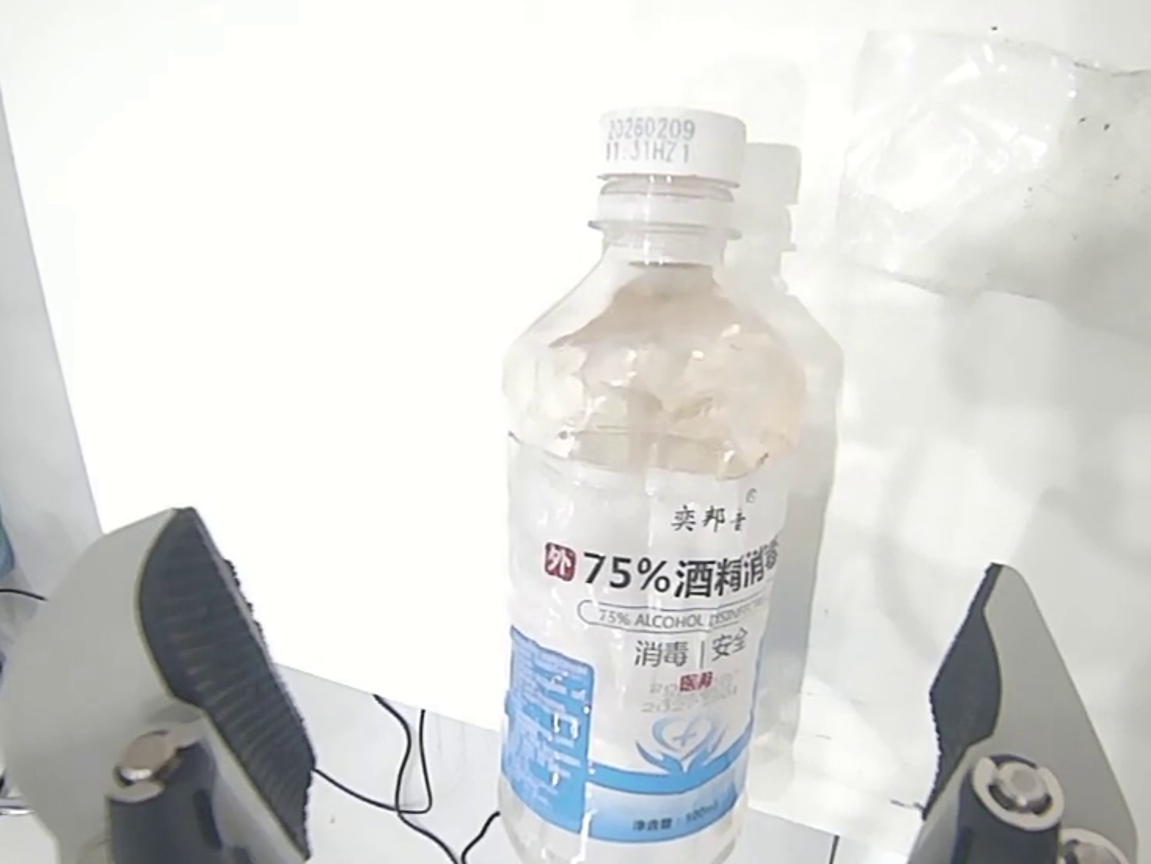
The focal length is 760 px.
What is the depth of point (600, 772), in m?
0.165
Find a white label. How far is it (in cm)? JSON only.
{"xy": [636, 582], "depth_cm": 15.3}
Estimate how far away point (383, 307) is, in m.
0.230
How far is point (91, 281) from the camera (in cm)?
28.3
